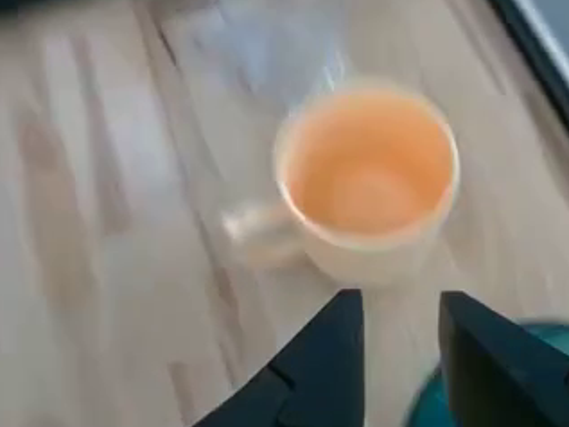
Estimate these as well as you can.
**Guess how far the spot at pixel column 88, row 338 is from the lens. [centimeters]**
approximately 49.8 centimeters

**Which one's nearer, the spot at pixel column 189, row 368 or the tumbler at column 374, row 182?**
the tumbler at column 374, row 182

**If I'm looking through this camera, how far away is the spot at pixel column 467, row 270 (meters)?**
approximately 0.472 meters

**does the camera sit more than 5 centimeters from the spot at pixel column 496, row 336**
yes

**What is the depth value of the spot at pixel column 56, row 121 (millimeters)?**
approximately 593 millimeters

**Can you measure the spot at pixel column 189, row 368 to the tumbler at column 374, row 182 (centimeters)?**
approximately 22.0 centimeters

